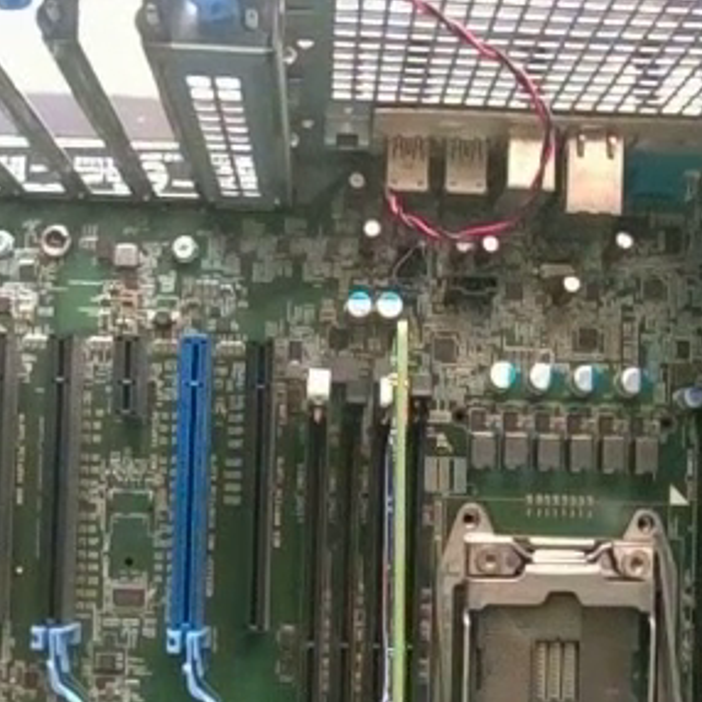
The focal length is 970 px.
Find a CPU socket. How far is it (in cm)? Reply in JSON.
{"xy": [548, 651], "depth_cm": 30.3}
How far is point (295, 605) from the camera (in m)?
0.303
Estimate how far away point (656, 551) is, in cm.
30.5
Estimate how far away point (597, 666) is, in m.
0.304
